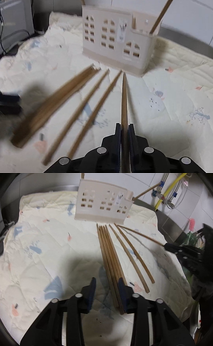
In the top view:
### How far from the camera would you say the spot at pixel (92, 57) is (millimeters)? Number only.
327

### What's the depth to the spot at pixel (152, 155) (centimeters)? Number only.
6.7

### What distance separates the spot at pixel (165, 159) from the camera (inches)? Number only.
2.4

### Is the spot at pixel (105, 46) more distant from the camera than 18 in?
Nope

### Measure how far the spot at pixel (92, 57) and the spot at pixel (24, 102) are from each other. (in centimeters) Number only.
20.9

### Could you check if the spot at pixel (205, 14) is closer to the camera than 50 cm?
Yep

